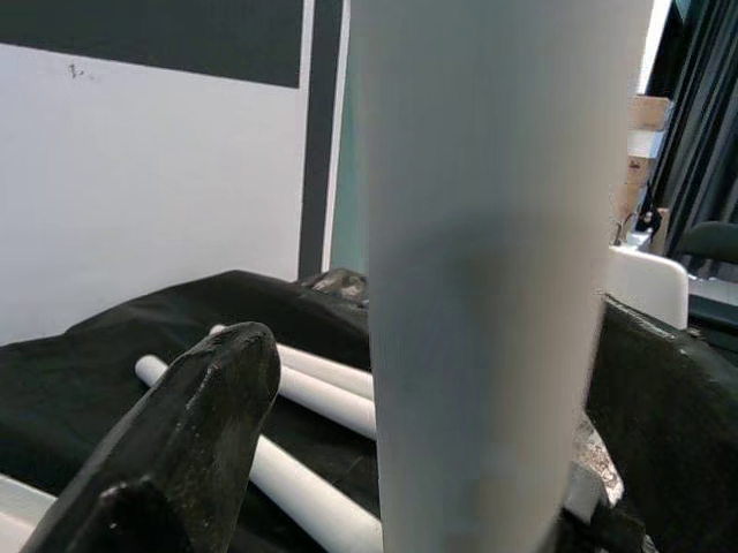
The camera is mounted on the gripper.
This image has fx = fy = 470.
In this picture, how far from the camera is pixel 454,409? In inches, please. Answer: The depth is 2.7 in.
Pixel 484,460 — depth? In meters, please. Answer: Close to 0.072 m.
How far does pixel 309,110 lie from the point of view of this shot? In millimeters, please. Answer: 786 mm, roughly.
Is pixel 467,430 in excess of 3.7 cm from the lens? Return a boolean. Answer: True
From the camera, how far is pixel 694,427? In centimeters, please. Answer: Pixel 694,427 sits about 6.3 cm away.
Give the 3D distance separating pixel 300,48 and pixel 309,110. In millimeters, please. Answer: approx 96 mm
